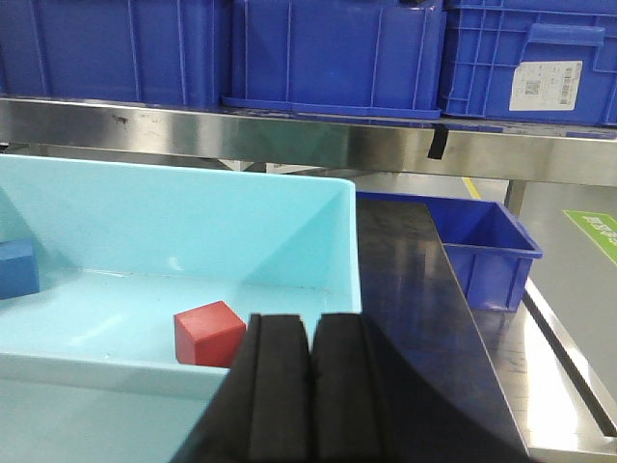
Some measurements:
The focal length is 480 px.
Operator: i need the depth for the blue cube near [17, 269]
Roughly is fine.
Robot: 37 cm
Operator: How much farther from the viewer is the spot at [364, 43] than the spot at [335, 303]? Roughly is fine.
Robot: 39 cm
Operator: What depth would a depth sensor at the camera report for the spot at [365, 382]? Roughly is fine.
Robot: 9 cm
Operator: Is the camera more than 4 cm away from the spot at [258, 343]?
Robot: Yes
